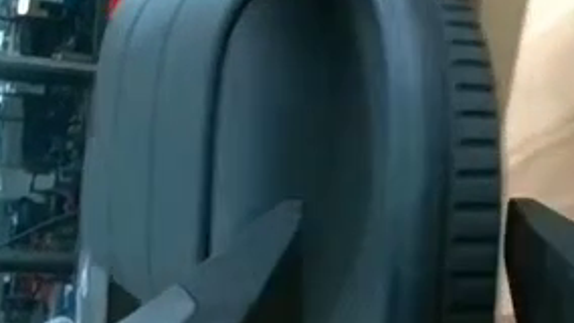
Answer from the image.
* **closer: pixel (27, 13) or pixel (397, 9):** pixel (397, 9)
* **closer: pixel (11, 180) or pixel (203, 249):** pixel (203, 249)
* **closer: pixel (138, 160) or pixel (556, 124):** pixel (138, 160)
* **true distance pixel (138, 160) to pixel (11, 180):** 3.72 meters
* **estimated depth of pixel (193, 47):** 0.14 meters
* **true distance pixel (27, 13) to pixel (397, 9):** 3.94 meters
